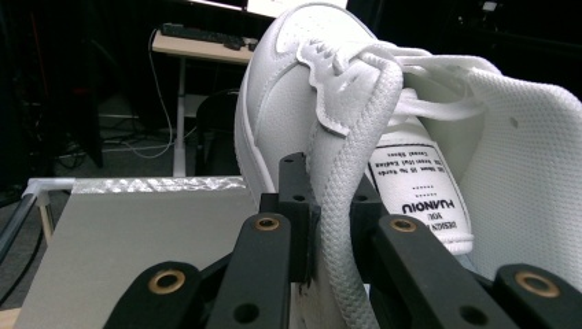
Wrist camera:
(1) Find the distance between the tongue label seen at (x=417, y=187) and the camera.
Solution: 11.1 cm
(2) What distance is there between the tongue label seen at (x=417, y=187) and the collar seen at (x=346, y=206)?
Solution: 4.3 cm
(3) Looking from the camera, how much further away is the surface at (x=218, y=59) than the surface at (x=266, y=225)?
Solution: 132.7 cm
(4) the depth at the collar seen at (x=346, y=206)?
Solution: 8.1 cm
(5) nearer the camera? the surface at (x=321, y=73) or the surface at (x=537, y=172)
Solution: the surface at (x=537, y=172)
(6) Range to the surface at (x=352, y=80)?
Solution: 9.8 cm
